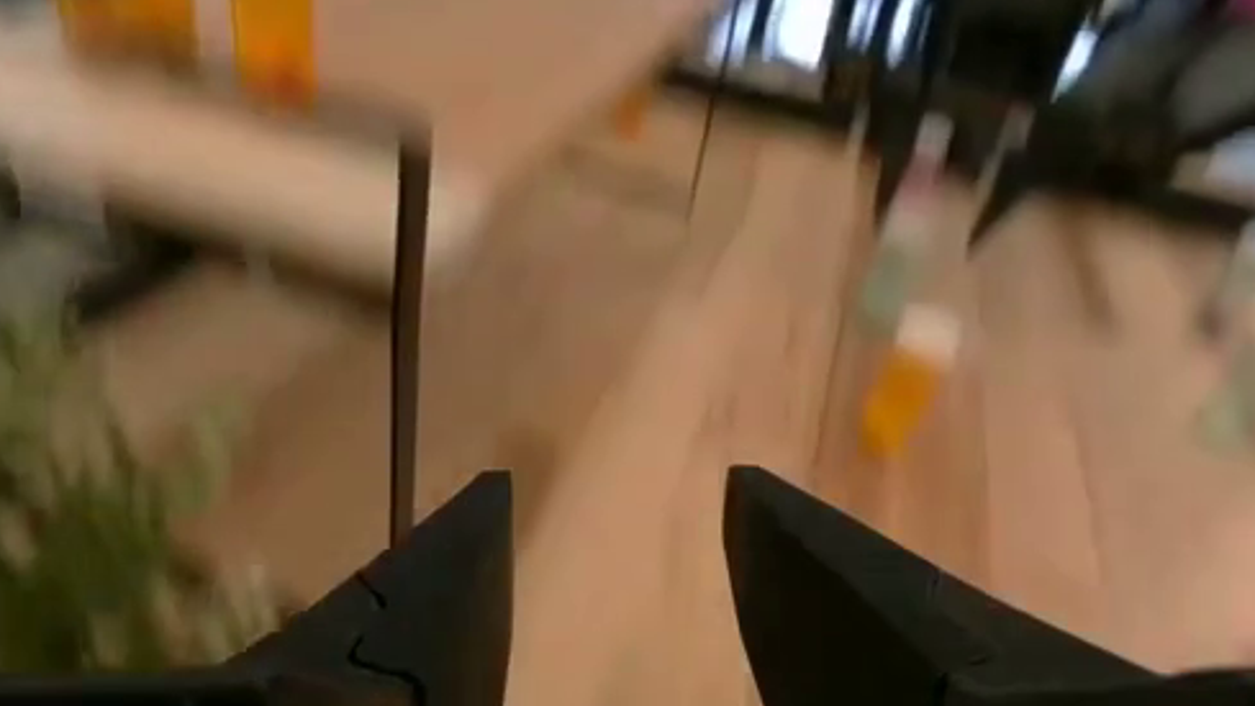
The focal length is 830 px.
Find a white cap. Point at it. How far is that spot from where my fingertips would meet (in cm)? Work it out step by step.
Where the fingertips would meet: at (619, 508), depth ≈ 11.0 cm
White cap: at (930, 327), depth ≈ 36.0 cm
Forward = object depth − fingertip depth = 36.0 − 11.0 = 25.0 cm
Right of the fingertips ≈ 15.9 cm
Down from the fingertips ≈ -3.4 cm
Straight-line distance = √(forward² + right² + down²) = √(25.0² + 15.9² + (-3.4)²) = 29.8 cm
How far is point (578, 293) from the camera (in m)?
0.461
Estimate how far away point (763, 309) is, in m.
0.474
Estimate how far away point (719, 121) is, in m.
0.708
